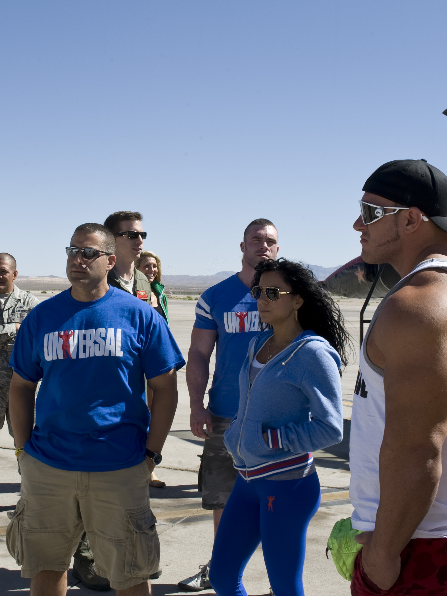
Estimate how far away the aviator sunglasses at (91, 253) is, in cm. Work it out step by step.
Endpoints: (66, 251), (111, 254)
True size ≈ 16.6 cm
Size in the image = sqrt((111 - 66)^2 + (254 - 251)^2) = 45 px
Focal length ≈ 700 px
Depth = focal length * true size / size in the image = 700 * 16.6 / 45 = 258.2 cm
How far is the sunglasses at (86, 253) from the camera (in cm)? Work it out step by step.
Endpoints: (65, 251), (111, 254)
True size ≈ 16.8 cm
Size in the image = sqrt((111 - 65)^2 + (254 - 251)^2) = 46 px
Depth = focal length * true size / size in the image = 700 * 16.8 / 46 = 255.7 cm
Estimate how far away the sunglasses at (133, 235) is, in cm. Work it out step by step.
Endpoints: (115, 234), (147, 235)
True size ≈ 15.7 cm
Size in the image = sqrt((147 - 115)^2 + (235 - 234)^2) = 32 px
Depth = focal length * true size / size in the image = 700 * 15.7 / 32 = 343.4 cm
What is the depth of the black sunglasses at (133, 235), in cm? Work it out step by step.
Endpoints: (115, 234), (147, 235)
True size ≈ 15.8 cm
Size in the image = sqrt((147 - 115)^2 + (235 - 234)^2) = 32 px
Depth = focal length * true size / size in the image = 700 * 15.8 / 32 = 345.6 cm
